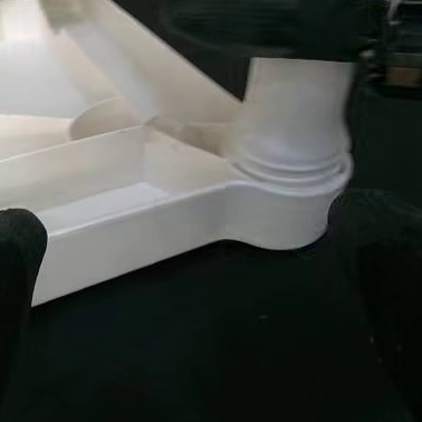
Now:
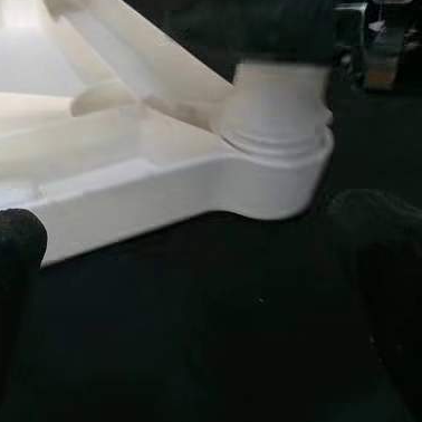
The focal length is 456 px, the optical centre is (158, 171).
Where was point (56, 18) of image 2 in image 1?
[57, 31]
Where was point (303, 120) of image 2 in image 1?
[319, 145]
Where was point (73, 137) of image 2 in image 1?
[72, 163]
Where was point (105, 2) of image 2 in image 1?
[107, 14]
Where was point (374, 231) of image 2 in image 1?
on the gripper
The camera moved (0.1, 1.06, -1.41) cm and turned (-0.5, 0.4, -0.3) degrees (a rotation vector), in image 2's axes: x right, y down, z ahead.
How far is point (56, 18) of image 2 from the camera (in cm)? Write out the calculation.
In image 1: (57, 31)
Lens distortion: small
Without the rotation = (57, 31) rotated by (0.5, -0.4, 0.3) degrees = (54, 26)
Disparity in y = 26 − 18 = 8 px, too small to triangulate
Depth by eye ≈ 35.7 cm
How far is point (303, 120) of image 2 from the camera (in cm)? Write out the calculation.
In image 1: (319, 145)
Lens distortion: small
Without the rotation = (319, 145) rotated by (0.5, -0.4, 0.3) degrees = (316, 142)
Disparity in y = 142 − 120 = 22 px
Pixels from centre = 142 − 171 = -29 px
Depth = (focal length × move down − pixels from centre × move ahead) ÷ disparity = (456 × 1.06 − (-29) × (-1.41)) ÷ 22 = (483.36 − 40.89) ÷ 22 = 442.47 ÷ 22 = 20.1 cm
